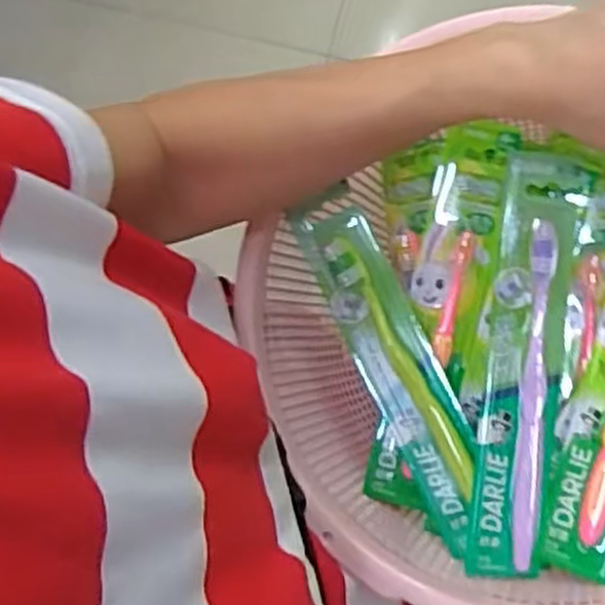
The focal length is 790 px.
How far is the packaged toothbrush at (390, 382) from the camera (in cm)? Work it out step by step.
Opposite edges: (299, 205), (465, 548)
Real size parallel to the image plane ≈ 21.2 cm
Apparent size = √((465 − 299)² + (548 − 205)²) = 381 px
Depth = focal length × real size / apparent size = 790 × 21.2 / 381 = 44.0 cm
